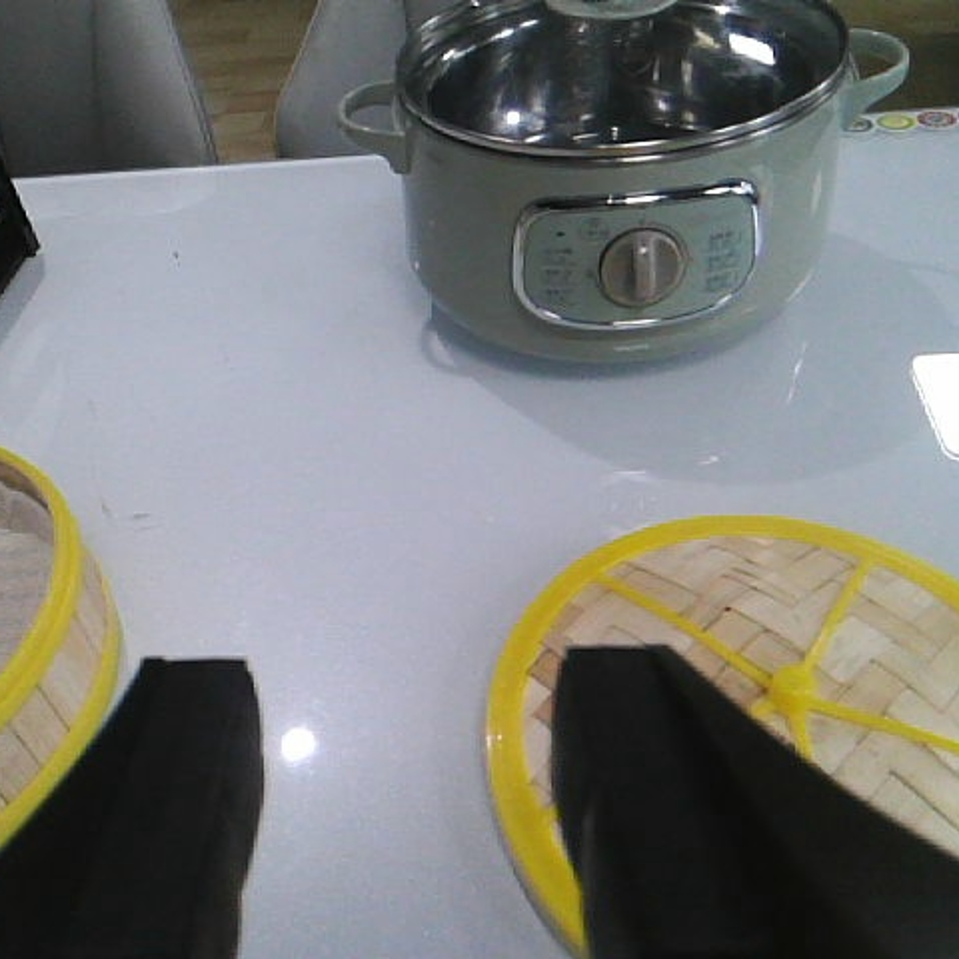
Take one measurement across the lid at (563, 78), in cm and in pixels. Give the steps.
Actual size: about 22.6 cm
Edges: (398, 78), (840, 78)
Size in the image = 840 - 398 = 442 px
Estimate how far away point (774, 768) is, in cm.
8.2
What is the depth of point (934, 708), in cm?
35.9
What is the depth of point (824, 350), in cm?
55.9
